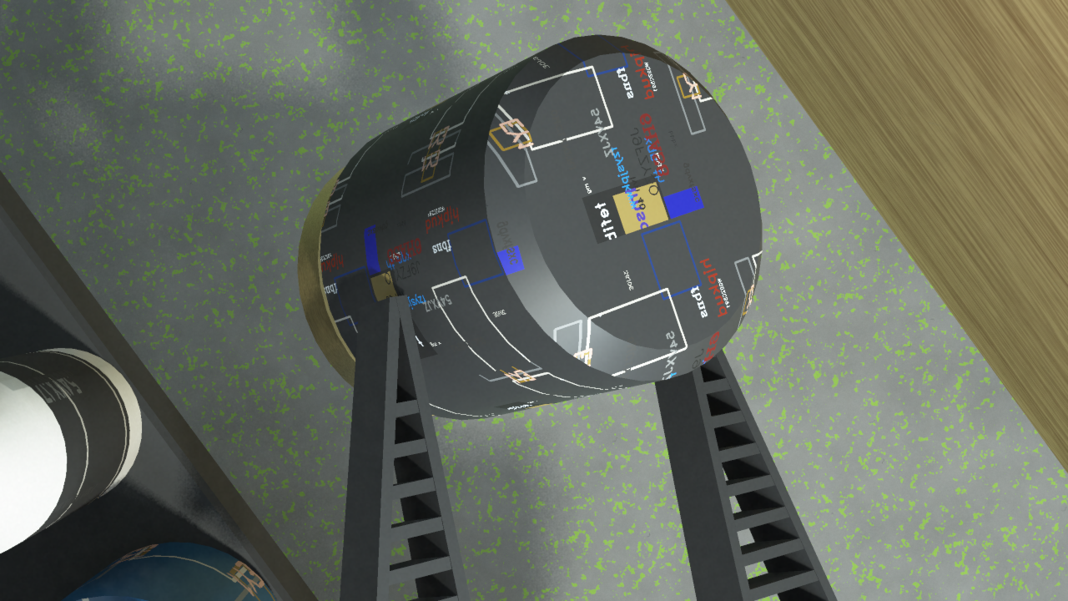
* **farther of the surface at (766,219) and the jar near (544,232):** The surface at (766,219).
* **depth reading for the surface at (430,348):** 14.8 inches.
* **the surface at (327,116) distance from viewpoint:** 45.5 inches.
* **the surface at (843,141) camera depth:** 43.6 inches.
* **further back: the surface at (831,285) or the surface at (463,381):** The surface at (831,285).
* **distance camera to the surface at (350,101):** 45.5 inches.
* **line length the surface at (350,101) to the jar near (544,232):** 32.8 inches.
